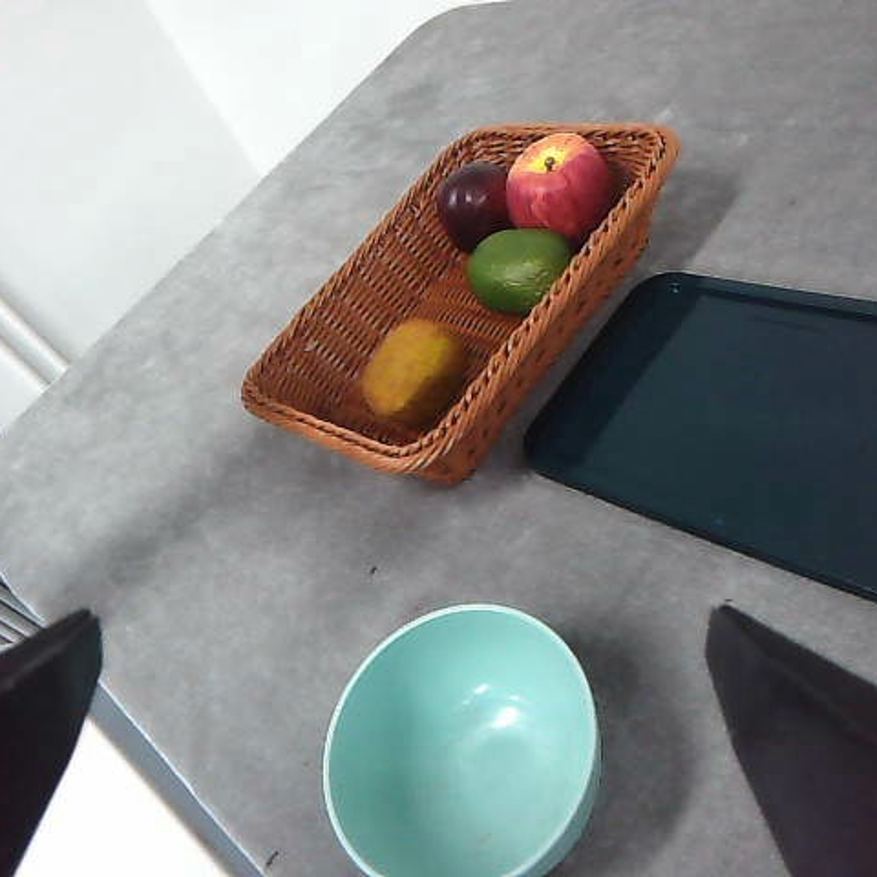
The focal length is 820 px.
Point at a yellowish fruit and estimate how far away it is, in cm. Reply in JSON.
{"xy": [417, 371], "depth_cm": 49.4}
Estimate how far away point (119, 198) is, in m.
1.468
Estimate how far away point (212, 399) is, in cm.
67.7
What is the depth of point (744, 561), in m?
0.388
